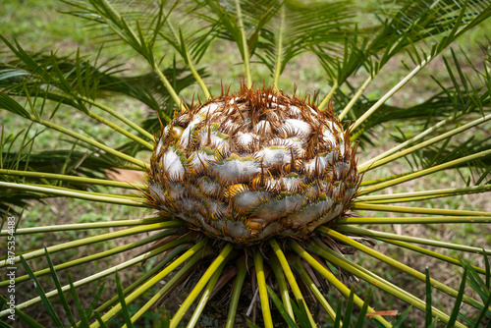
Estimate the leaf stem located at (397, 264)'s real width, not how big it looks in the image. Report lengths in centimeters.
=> 1.0 cm.
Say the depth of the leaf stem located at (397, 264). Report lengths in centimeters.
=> 96.2 cm.
